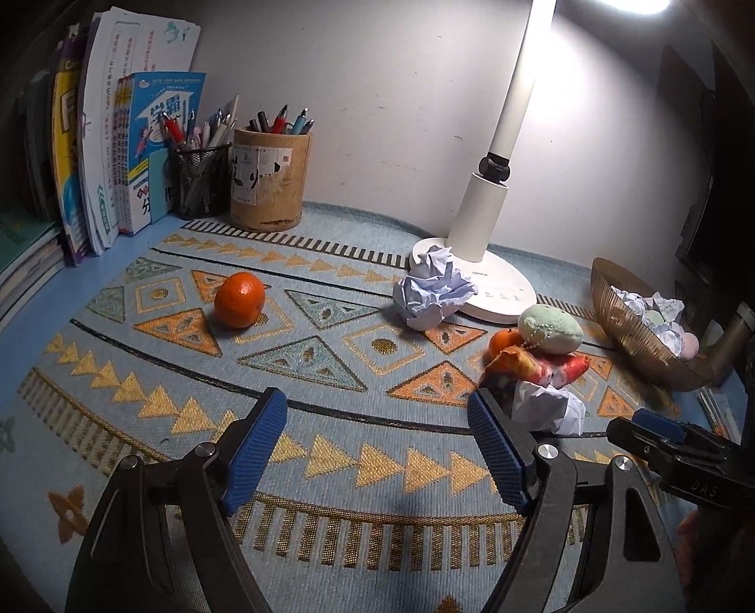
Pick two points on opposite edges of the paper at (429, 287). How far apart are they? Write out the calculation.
Physical size ≈ 5.1 cm
Opposite edges: (414, 265), (448, 315)
Size in the image = √((448 - 414)² + (315 - 265)²) = 60 px
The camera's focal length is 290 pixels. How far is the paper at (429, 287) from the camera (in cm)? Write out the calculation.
Depth = focal length × physical size / size in the image = 290 × 5.1 / 60 = 24.6 cm
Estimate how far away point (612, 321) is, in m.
0.258
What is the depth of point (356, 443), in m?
0.151
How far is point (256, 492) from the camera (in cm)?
11.5
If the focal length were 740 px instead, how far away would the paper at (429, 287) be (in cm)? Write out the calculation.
Depth = focal length × physical size / size in the image = 740 × 5.1 / 60 = 62.9 cm
